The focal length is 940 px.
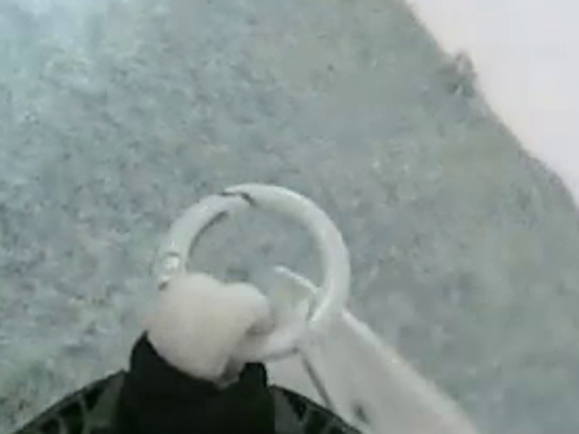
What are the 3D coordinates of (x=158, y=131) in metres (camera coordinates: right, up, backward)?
(-0.056, 0.037, -0.404)

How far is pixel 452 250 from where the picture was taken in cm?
46.0

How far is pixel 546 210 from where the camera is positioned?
539mm

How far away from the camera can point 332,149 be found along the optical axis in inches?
18.37

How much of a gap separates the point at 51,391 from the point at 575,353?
265 mm

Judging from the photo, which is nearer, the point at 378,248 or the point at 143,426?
the point at 143,426

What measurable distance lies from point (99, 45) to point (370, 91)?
17.0 cm

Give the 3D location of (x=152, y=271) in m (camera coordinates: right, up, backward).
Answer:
(-0.050, -0.020, -0.344)

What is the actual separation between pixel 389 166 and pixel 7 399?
0.838 feet

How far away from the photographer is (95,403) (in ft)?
0.42

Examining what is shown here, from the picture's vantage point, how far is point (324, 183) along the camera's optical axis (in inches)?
17.40

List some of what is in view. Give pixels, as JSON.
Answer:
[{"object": "white ring", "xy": [254, 261]}]

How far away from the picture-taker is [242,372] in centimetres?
12.4

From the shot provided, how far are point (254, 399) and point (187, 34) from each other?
0.37m

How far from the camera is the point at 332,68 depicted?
526 millimetres

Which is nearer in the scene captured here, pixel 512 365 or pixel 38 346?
pixel 38 346

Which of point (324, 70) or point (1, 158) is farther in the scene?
point (324, 70)

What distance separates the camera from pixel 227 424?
120mm
